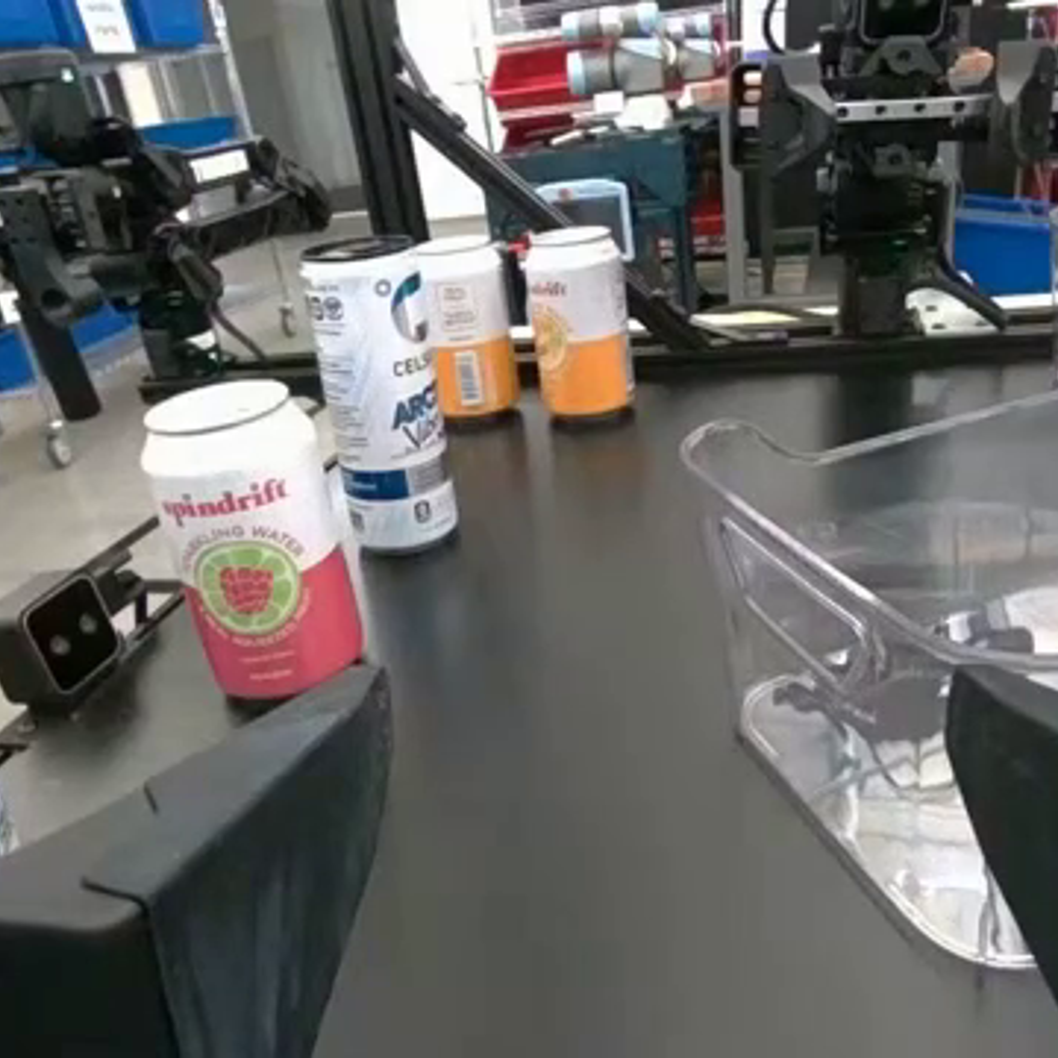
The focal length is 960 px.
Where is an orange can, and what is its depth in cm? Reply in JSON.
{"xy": [574, 268], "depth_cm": 61.5}
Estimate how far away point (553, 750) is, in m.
0.355
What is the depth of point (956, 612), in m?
0.405
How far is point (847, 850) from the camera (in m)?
0.289
